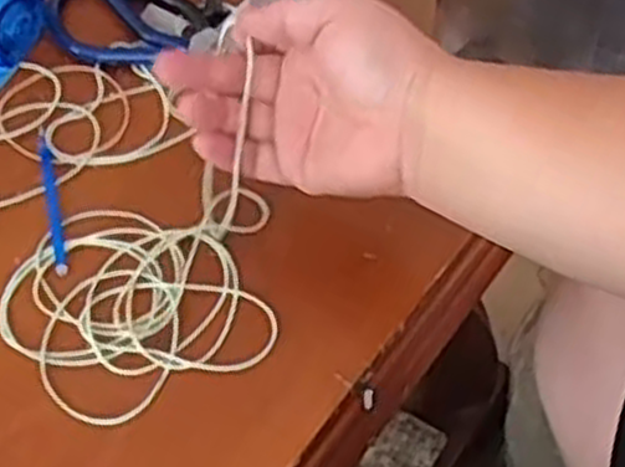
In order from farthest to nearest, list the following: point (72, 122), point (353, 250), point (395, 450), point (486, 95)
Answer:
point (395, 450) > point (72, 122) > point (353, 250) > point (486, 95)

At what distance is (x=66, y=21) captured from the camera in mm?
639

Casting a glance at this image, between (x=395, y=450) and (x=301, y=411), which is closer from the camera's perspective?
(x=301, y=411)

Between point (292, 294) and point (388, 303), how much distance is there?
1.97 inches

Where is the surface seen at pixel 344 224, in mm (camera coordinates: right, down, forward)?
(18, -5, 525)

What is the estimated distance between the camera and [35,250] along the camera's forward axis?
535 millimetres

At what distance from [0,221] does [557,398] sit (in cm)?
33.1

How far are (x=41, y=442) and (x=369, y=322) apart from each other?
169mm

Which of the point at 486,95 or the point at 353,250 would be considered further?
the point at 353,250

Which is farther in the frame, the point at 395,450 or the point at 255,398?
the point at 395,450

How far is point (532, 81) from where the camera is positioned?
401mm

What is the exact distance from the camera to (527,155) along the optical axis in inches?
15.13

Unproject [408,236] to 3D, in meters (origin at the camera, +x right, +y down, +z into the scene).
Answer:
(0.052, 0.002, 0.523)

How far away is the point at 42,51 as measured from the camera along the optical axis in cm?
61.8

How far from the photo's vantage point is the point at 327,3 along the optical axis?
43.5 centimetres

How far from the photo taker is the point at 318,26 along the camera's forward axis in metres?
0.437

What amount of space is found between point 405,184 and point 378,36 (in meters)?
0.066

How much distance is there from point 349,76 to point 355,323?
134 mm

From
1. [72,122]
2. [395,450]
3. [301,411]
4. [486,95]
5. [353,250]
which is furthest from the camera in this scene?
[395,450]

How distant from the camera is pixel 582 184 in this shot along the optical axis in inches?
14.72

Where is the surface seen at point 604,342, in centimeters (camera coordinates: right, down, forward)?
(15.8, 5.9, 51.5)

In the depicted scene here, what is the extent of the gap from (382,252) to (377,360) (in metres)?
0.064

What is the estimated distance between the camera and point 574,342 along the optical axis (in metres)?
0.536
